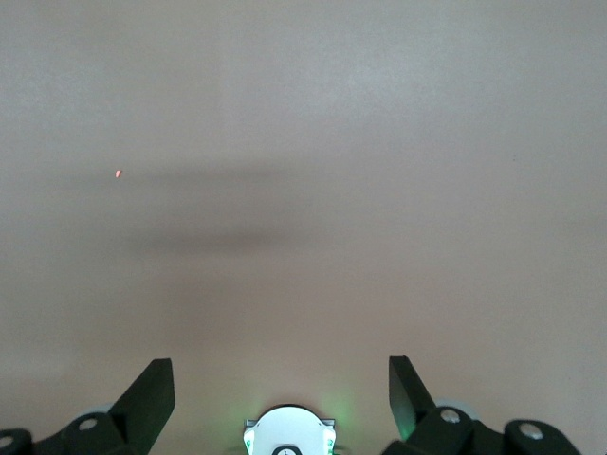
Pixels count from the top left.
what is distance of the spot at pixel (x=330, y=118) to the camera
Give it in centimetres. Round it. 58
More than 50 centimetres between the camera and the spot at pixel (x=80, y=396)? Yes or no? yes
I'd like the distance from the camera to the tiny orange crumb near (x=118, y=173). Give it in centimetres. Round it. 61
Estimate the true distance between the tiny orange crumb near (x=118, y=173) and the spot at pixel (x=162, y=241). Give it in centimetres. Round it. 13
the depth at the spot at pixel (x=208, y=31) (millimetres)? 547
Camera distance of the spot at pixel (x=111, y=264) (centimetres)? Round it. 66
